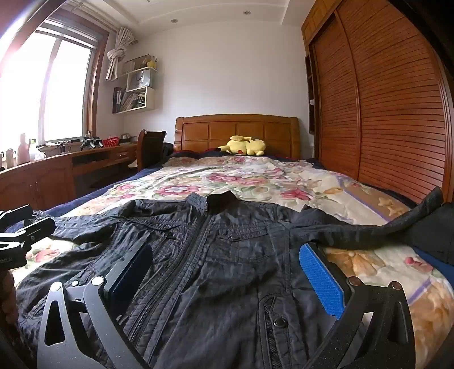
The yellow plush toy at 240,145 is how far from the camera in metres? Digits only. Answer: 1.68
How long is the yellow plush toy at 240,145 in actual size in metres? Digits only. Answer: 0.37
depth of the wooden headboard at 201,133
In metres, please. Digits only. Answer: 1.87
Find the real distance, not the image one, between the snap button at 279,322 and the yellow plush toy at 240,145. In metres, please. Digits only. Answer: 1.65
